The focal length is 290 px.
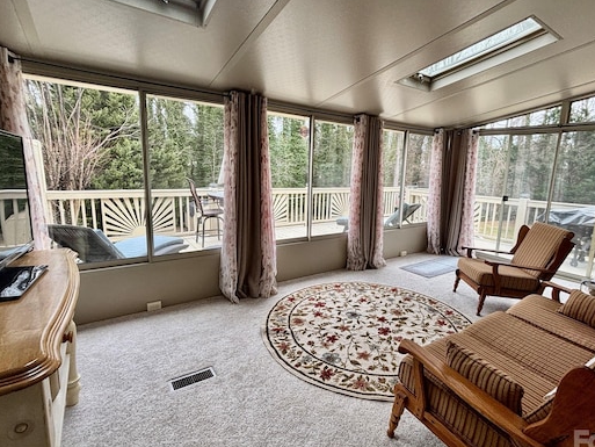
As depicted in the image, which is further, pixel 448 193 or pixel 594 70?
pixel 448 193

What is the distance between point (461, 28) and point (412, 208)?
3.39 m

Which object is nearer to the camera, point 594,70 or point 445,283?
point 594,70

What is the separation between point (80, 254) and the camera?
2.79m

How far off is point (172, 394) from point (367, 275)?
2698mm

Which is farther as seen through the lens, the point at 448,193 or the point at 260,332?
the point at 448,193

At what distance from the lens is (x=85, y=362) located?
2204mm

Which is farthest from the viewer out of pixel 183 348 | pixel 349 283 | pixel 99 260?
pixel 349 283

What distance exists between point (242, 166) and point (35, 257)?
1791 mm

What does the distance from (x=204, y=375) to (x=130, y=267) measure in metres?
1.35

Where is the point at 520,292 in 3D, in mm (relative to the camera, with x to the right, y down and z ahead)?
(2288, 697, 2820)

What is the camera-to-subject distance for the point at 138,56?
225 centimetres

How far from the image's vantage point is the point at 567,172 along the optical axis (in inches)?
146

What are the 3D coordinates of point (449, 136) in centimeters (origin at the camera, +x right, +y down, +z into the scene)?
(264, -150, 482)

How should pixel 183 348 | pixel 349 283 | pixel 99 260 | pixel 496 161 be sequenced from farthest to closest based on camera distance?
pixel 496 161, pixel 349 283, pixel 99 260, pixel 183 348

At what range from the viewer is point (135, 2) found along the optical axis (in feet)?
5.38

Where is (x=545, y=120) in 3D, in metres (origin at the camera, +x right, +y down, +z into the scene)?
(3.54, -1.47, 3.85)

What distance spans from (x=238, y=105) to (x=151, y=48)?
37.1 inches

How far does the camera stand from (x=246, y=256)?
3223mm

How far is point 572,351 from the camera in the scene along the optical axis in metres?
1.58

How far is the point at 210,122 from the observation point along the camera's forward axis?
11.0 ft

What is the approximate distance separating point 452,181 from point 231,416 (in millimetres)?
4764

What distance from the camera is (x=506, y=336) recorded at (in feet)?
5.73
